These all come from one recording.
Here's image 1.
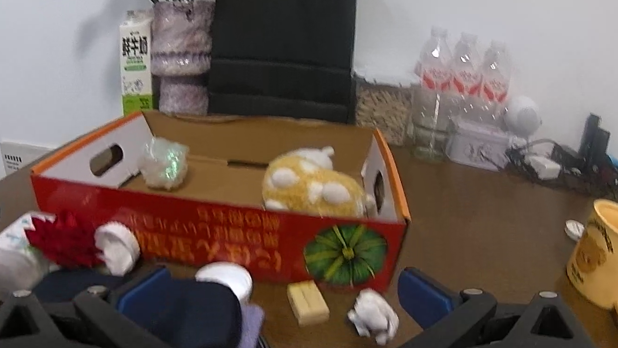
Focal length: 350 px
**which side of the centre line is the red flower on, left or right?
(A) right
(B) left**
(B) left

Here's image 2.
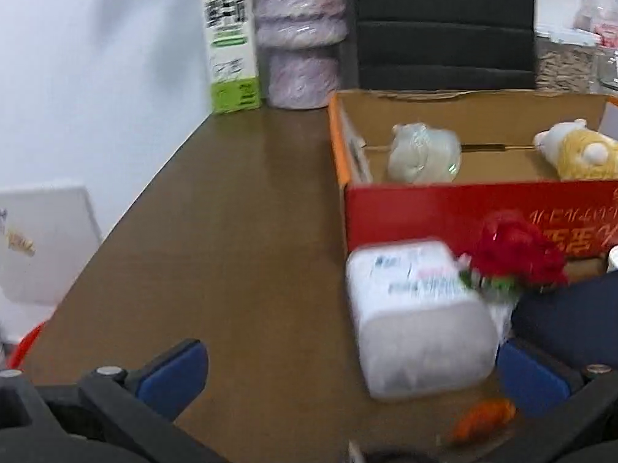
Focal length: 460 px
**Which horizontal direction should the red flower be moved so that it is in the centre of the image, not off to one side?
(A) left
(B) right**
(A) left

